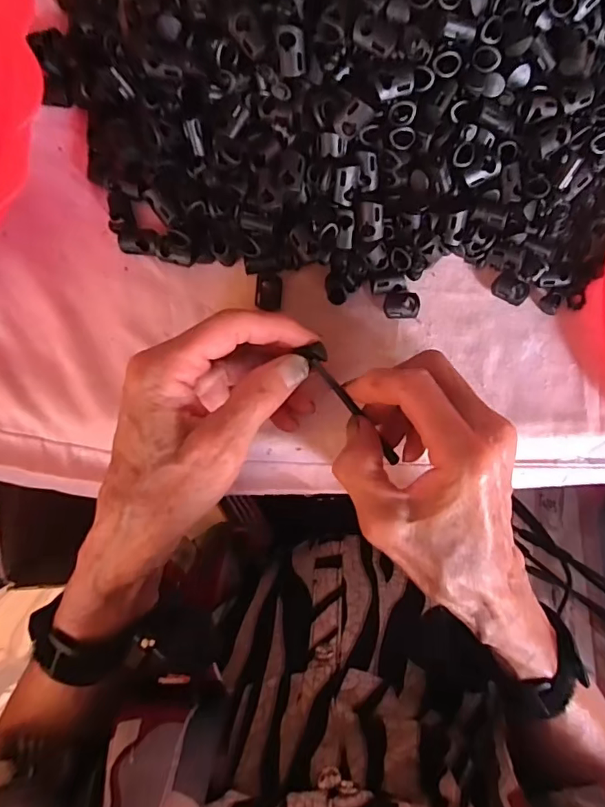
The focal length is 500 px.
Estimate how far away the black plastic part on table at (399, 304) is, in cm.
28.6
